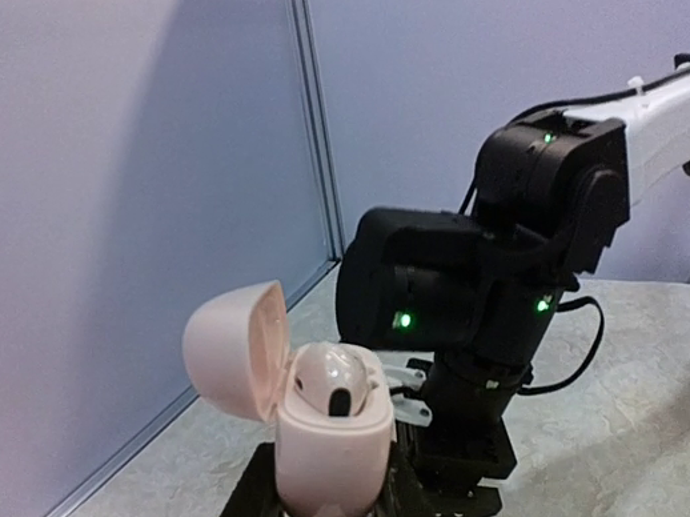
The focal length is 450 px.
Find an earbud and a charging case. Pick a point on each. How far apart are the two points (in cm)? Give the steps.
Earbud: pixel (331, 380), depth ≈ 7.2 cm
Charging case: pixel (239, 357), depth ≈ 6.9 cm
Gap in the image plane ≈ 1.5 cm
Depth gap = 7.2 - 6.9 = 0.3 cm
Straight-line distance = √(gap in the image plane² + depth gap²) = √(1.5² + 0.3²) = 1.5 cm
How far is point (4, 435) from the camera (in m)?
0.36
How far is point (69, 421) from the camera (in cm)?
43.2
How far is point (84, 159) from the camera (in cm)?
45.4
